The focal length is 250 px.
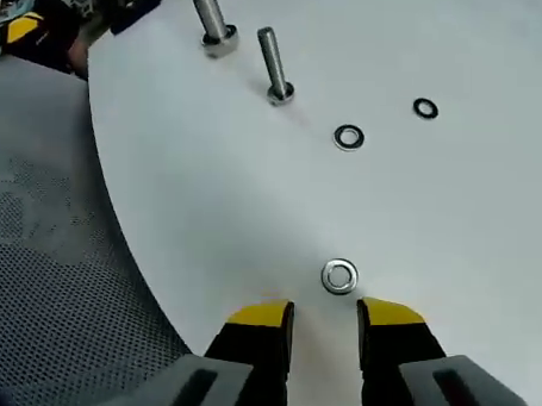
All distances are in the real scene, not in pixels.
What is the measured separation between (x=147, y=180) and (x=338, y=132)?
0.14 m

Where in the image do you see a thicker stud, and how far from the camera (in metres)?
[209, 22], 0.175 metres

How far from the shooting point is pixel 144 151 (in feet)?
0.62

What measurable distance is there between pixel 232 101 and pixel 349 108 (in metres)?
0.09

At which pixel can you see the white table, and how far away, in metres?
(490, 216), 0.113 metres

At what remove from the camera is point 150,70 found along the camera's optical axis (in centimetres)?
23.1

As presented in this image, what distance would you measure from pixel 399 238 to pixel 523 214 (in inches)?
3.95

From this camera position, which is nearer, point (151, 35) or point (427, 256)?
point (427, 256)

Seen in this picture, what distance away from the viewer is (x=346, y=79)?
6.61 inches

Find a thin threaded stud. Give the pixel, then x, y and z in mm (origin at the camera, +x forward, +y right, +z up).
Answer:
(272, 67), at (139, -2, 83)

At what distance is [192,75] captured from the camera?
207 mm

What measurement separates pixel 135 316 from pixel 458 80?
0.31m

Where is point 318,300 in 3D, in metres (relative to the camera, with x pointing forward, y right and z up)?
(0.126, 0.024, -0.053)

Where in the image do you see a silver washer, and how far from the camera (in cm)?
(338,276), 12.7 cm

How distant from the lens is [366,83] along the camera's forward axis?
0.16m

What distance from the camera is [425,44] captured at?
0.17 m

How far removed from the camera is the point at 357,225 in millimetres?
133

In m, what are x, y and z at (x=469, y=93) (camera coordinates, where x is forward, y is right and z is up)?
(0.141, 0.157, 0.089)

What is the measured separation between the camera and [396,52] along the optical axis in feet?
0.55

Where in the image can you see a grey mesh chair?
(25,251)

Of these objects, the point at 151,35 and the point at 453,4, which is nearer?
the point at 453,4

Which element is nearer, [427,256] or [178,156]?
[427,256]
